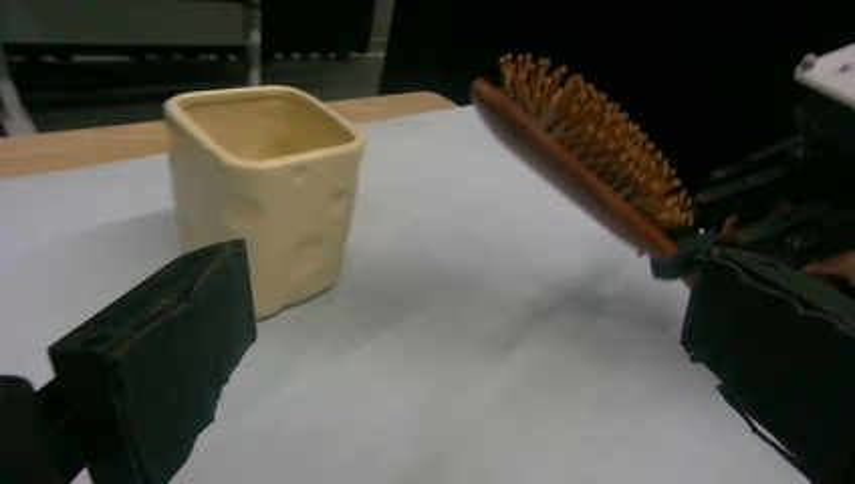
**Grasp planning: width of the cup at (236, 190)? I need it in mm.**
101

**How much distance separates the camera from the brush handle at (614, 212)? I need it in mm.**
218

